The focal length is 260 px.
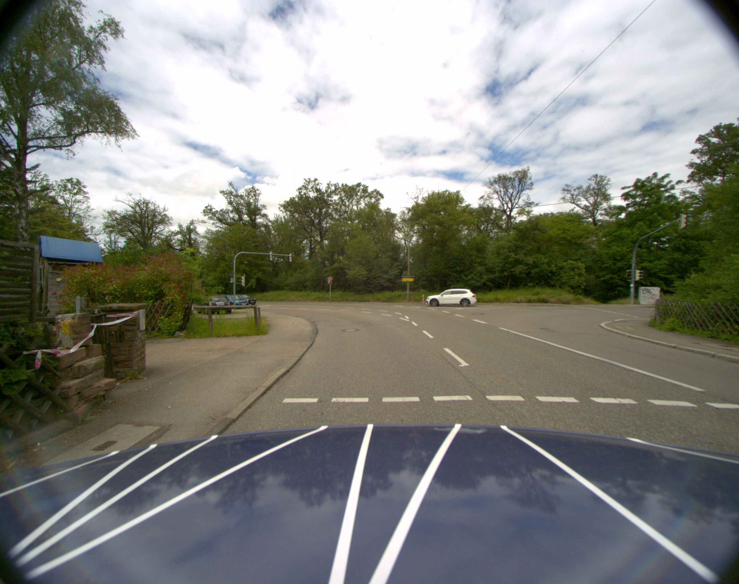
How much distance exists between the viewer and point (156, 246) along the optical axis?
5819 centimetres

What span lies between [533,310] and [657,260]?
54.2 ft

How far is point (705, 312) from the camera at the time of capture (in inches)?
322

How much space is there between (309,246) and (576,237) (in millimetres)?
55190

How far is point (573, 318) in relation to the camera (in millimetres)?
15171

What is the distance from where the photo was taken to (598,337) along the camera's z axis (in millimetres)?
9446

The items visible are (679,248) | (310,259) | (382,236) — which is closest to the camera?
(679,248)

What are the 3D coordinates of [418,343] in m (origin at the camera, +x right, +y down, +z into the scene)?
(1.48, 1.50, 8.12)

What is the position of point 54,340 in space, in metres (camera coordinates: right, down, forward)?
(-3.59, 0.52, 2.95)

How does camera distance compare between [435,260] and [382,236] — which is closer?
[435,260]

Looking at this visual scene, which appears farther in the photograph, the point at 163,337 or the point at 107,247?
the point at 107,247

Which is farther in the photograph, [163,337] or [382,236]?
[382,236]

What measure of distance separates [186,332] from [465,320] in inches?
490

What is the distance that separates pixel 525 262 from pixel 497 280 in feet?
11.9

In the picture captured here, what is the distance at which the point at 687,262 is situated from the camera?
79.1 feet

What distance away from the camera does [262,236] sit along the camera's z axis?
5188cm

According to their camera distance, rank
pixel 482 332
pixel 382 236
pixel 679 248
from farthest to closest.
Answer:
pixel 382 236 → pixel 679 248 → pixel 482 332

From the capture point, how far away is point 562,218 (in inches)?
1179

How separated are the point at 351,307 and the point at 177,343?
64.1 feet

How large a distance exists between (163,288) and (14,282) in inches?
240

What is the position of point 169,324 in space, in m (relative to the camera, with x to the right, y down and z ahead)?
(-5.94, 0.86, 7.66)

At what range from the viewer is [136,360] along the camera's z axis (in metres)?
4.52

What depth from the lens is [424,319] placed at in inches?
585
